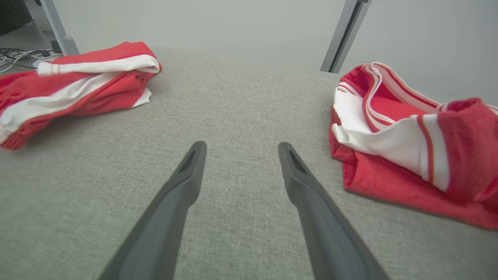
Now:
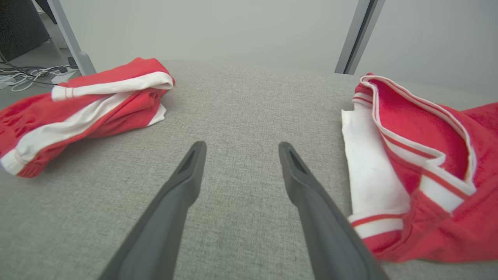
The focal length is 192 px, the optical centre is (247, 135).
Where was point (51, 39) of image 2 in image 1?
[33, 21]
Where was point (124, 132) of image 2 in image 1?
[108, 111]
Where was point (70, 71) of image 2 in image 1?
[53, 56]
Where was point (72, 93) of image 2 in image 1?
[58, 69]
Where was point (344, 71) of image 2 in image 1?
[330, 70]
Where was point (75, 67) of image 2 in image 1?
[59, 51]
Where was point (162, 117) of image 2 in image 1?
[147, 100]
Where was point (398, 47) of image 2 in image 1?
[380, 50]
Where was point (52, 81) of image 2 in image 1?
[33, 64]
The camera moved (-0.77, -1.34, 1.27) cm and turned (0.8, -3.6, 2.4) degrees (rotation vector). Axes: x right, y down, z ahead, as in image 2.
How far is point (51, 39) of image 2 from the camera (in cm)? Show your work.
Same point in image 1: (33, 21)
Lens distortion: too large to triangulate
Estimated depth: about 135.3 cm
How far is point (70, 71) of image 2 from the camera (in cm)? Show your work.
Same point in image 1: (53, 56)
Lens distortion: too large to triangulate
Estimated depth: about 106.2 cm
